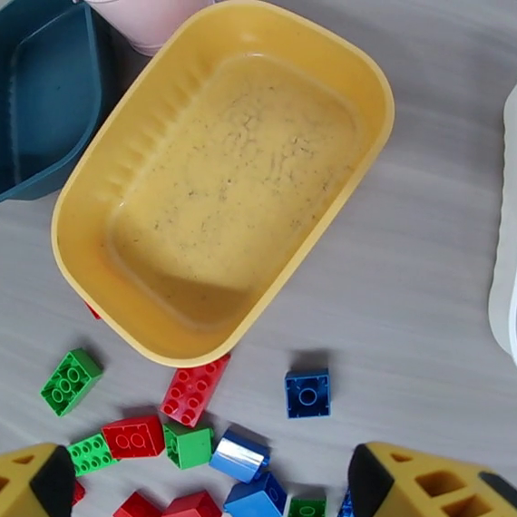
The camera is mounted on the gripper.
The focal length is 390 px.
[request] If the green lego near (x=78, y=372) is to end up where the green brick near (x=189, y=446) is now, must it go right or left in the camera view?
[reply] right
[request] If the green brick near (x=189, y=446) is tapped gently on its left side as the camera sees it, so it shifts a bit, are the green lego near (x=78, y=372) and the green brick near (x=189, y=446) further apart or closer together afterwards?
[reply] further apart
